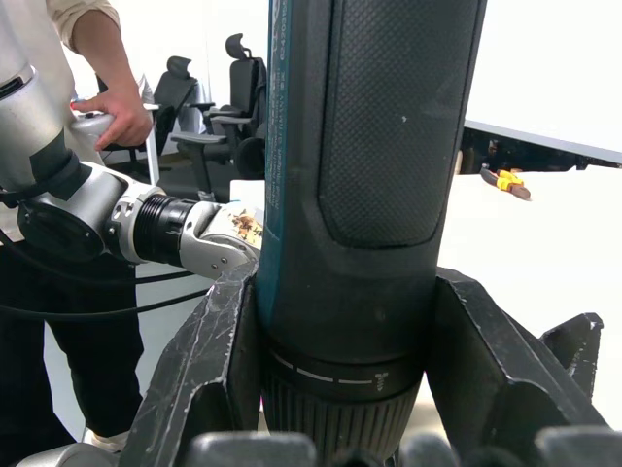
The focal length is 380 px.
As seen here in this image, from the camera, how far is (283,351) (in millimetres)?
76

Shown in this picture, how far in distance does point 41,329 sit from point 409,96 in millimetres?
808

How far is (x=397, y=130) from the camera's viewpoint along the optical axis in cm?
6.1

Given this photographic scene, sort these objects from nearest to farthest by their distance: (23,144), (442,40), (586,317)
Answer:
1. (442,40)
2. (586,317)
3. (23,144)

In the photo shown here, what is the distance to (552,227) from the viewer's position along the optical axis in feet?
1.724

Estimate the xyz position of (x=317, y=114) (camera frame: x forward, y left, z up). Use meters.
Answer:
(0.061, -0.001, 0.019)

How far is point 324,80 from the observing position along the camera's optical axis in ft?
0.195

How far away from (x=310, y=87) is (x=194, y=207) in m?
0.233

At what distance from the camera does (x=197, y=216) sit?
0.271 metres

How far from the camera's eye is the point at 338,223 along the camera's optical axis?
0.211ft

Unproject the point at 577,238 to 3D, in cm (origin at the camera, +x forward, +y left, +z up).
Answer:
(49.1, -34.3, -0.9)

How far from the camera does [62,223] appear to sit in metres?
0.261

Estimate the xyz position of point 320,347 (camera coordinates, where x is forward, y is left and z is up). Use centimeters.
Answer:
(7.2, -0.1, -2.2)

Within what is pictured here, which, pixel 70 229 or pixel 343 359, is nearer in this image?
pixel 343 359

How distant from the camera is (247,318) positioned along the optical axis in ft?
0.236

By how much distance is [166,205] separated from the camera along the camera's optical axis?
28.0 centimetres

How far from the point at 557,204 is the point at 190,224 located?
0.598m

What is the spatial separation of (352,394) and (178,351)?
0.035 metres

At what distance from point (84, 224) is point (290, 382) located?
242 millimetres

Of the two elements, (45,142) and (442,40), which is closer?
(442,40)

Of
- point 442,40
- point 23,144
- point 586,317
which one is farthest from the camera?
point 23,144

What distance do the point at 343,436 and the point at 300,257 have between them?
0.041 meters
